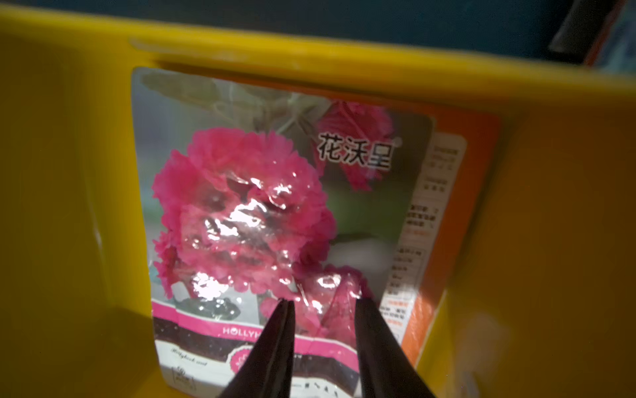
**How far do I shift left or right to line up with the orange-backed bag at (x=448, y=206)?**
It comes to 5 centimeters right.

**by how far is the orange-backed bag at (x=448, y=206) above or below the gripper axis in the wrist cam image**
Offset is 4 centimeters up.

